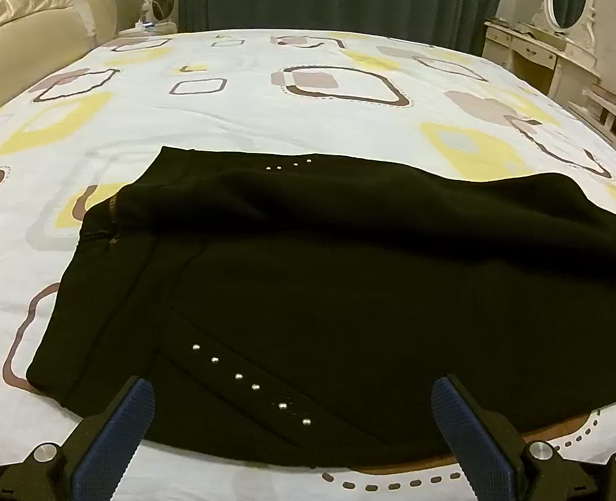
Q: Is point column 372, row 411 or is the bed seen at column 234, row 91 the farther one from the camera? Don't guess: give 'absent' if it isn't shown.
A: the bed seen at column 234, row 91
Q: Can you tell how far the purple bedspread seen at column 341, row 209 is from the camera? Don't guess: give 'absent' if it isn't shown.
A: absent
